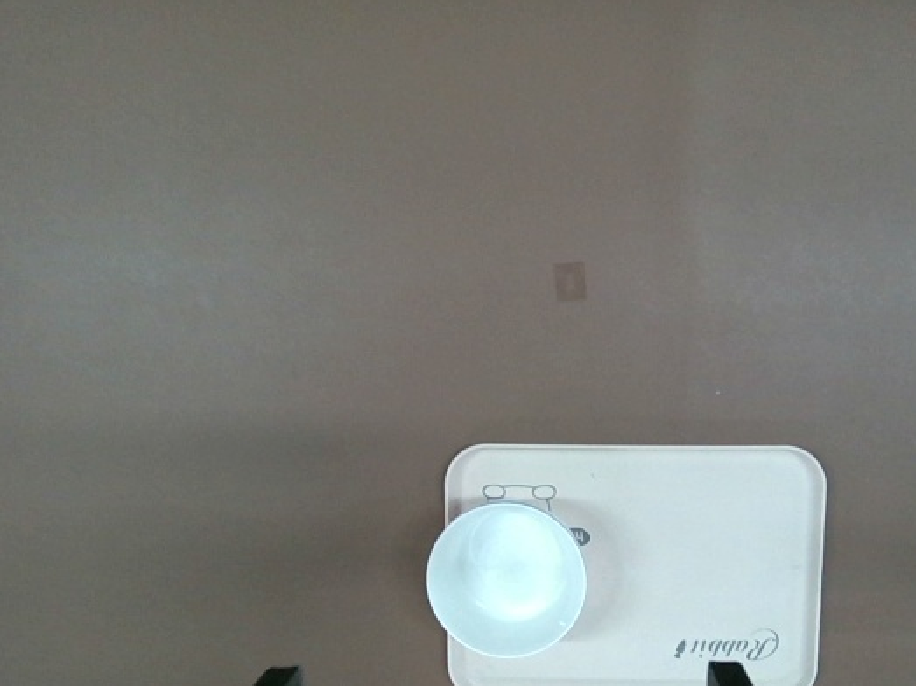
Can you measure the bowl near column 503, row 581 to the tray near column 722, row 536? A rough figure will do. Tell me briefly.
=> 182 mm
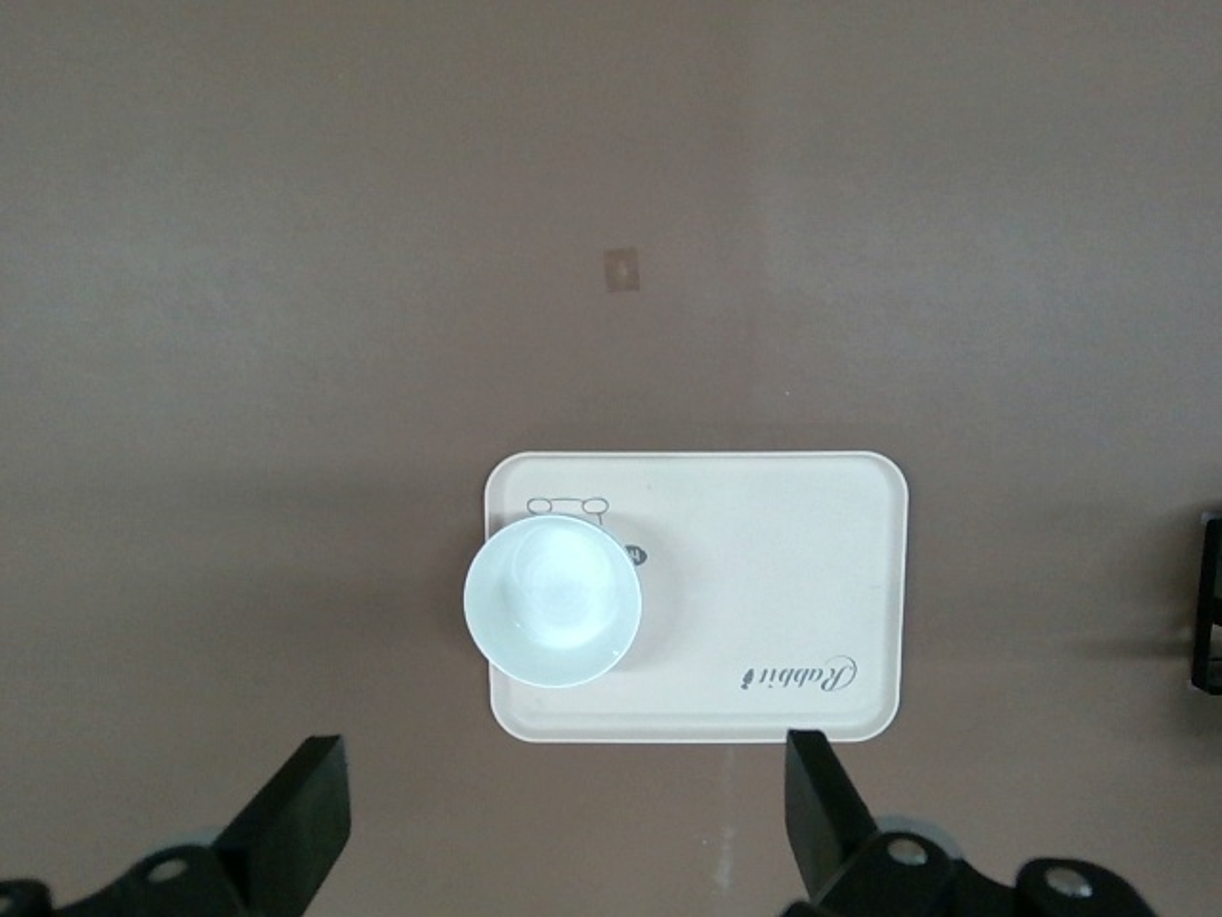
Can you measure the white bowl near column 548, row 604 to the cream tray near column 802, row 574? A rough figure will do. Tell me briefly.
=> 188 mm
